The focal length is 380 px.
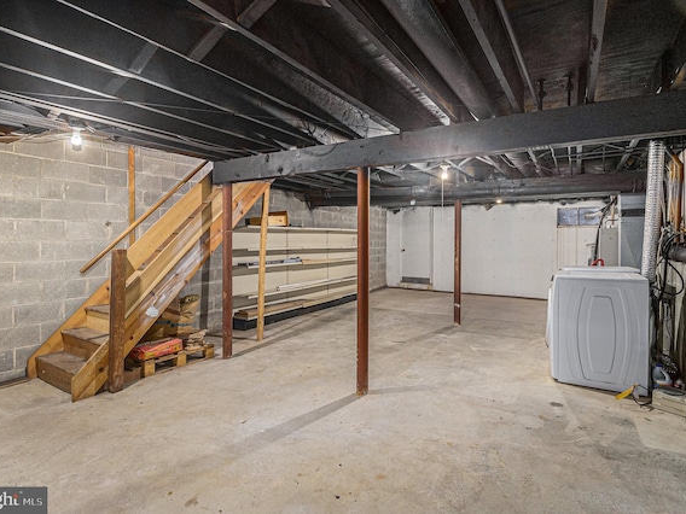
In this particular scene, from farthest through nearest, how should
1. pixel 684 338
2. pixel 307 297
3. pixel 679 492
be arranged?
pixel 307 297
pixel 684 338
pixel 679 492

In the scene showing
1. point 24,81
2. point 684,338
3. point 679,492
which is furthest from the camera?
point 684,338

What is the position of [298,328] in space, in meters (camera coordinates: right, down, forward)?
(-0.62, 1.01, 5.38)

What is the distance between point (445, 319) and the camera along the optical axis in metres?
5.99

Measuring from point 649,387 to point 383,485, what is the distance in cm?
250

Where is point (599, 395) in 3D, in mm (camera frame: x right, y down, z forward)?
(2100, 1132, 3080)

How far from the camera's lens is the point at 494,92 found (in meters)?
2.71

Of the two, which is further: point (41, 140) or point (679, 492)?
point (41, 140)

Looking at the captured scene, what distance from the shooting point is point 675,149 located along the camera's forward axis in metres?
3.37

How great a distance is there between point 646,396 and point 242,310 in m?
4.49

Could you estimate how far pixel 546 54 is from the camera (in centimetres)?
218

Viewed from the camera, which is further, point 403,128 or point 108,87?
point 403,128

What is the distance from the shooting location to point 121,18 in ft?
5.71

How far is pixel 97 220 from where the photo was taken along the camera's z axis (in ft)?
12.7

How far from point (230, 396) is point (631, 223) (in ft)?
16.4

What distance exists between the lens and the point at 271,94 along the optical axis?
8.11 ft

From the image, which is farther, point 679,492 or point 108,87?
point 108,87

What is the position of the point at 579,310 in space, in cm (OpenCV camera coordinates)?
(202, 46, 323)

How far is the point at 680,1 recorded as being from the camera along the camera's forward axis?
1665 mm

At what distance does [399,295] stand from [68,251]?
246 inches

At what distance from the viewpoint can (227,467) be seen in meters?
2.11

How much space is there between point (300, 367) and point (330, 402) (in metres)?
0.85

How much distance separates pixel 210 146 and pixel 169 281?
1361 millimetres
